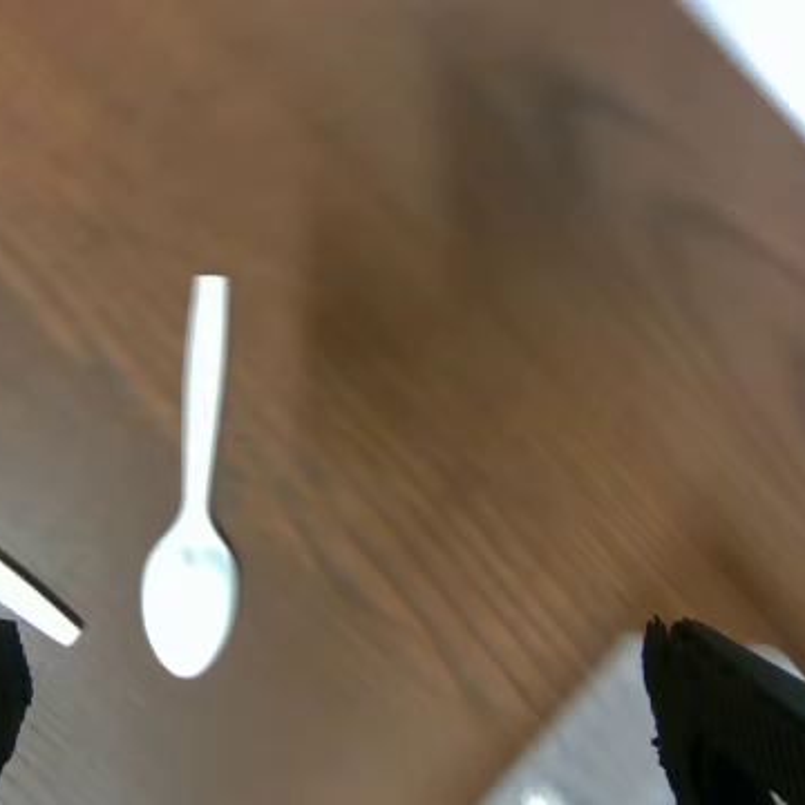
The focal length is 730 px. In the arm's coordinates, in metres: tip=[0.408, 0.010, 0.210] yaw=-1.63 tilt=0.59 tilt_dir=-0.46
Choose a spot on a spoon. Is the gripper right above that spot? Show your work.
Spoon: at (186, 580)
Going straight down, the gripper lands at: (195, 521)
Error right in the image ≈ -0.004 m
Error up in the image ≈ -0.024 m
Image right, in the arm's axes = (cos(yaw), sin(yaw)) = (cos(-1.63), sin(-1.63)) = (-0.059, -0.998)
Image up, in the arm's axes = (-sin(yaw), cos(yaw)) = (0.998, -0.059)
Move = error right × image right + error up × image up = -0.004 × (-0.059, -0.998) + (-0.024) × (0.998, -0.059) = (-0.024, 0.005) m
Goal = tip + move = (0.408, 0.010) + (-0.024, 0.005) = (0.384, 0.015) m
Length of the move = √((-0.024)² + 0.005²) = 0.025 m
Lined up (within 0.02 m)? 0.025 ≥ 0.02, so no
